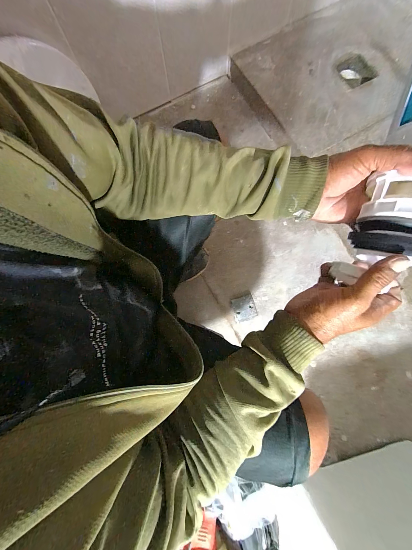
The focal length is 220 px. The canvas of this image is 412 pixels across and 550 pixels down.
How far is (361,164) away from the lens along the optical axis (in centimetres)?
24.3

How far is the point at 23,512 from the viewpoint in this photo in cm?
11.4

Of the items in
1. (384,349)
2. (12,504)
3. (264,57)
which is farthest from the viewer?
(264,57)

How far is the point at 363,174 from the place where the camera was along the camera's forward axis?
0.822 ft

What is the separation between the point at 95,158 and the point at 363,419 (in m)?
0.813

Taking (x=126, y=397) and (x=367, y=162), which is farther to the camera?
(x=367, y=162)

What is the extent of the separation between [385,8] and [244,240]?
106.8 centimetres

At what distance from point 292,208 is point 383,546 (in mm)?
593

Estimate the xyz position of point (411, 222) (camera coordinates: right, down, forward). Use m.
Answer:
(0.222, -0.056, 0.234)

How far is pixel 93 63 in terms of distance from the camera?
61.5 cm

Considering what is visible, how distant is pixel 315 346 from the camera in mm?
257

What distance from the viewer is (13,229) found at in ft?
0.538

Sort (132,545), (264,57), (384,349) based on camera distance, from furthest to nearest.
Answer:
(264,57) > (384,349) > (132,545)

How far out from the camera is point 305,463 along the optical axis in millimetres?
284

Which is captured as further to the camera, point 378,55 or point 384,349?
point 378,55

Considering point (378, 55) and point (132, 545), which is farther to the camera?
point (378, 55)

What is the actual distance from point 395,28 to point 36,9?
1243 millimetres

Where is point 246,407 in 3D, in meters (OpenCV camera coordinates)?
(0.048, 0.153, 0.252)

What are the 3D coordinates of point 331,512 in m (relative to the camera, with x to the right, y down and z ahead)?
(0.257, 0.487, 0.446)

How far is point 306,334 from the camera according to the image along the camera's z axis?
25.8 cm

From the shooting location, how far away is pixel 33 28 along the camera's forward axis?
51.4cm

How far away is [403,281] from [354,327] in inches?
23.49

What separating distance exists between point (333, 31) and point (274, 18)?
21.9 cm
